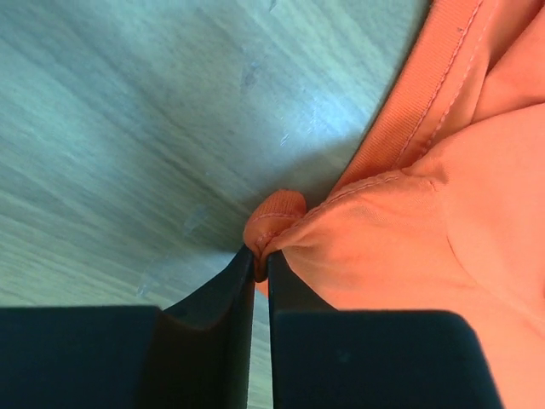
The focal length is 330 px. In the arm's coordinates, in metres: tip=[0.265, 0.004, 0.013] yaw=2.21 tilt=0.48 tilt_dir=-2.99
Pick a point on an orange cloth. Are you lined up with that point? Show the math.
Orange cloth: at (430, 221)
Spot straight below the gripper: (259, 247)
Gap right in the picture ≈ 0.085 m
Gap up in the picture ≈ 0.004 m
Picture right, in the arm's axes = (cos(yaw), sin(yaw)) = (cos(2.21), sin(2.21)) = (-0.597, 0.803)
Picture up, in the arm's axes = (-sin(yaw), cos(yaw)) = (-0.803, -0.597)
Move = gap right × picture right + gap up × picture up = 0.085 × (-0.597, 0.803) + 0.004 × (-0.803, -0.597) = (-0.054, 0.066) m
New position = tip + move = (0.265, 0.004) + (-0.054, 0.066) = (0.211, 0.070) m
Length of the move = √((-0.054)² + 0.066²) = 0.085 m
Lined up (within 0.02 m)? 0.085 ≥ 0.02, so no
